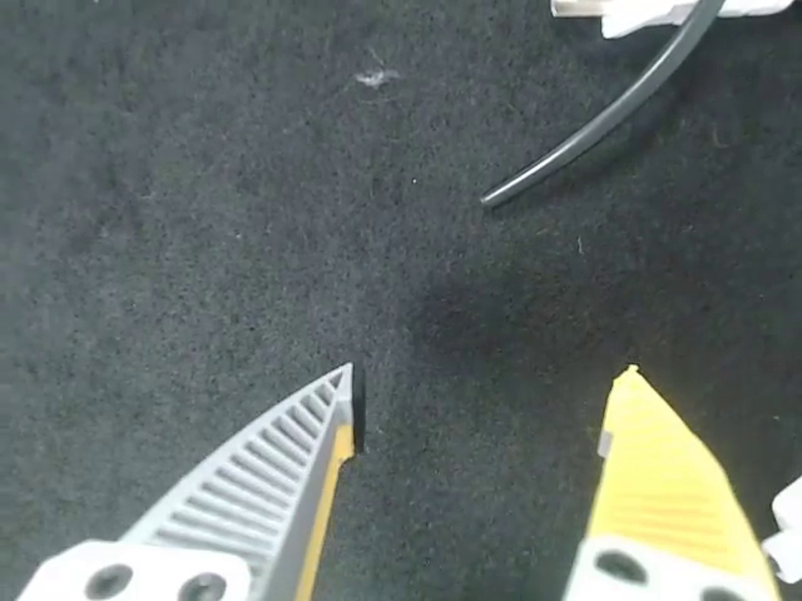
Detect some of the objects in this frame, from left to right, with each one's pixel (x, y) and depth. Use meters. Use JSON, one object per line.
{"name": "white plastic part", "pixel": [90, 570], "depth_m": 0.070}
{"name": "white plastic part", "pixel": [255, 498], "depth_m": 0.087}
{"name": "black tube", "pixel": [702, 16], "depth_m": 0.118}
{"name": "white plastic part", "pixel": [785, 547], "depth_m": 0.149}

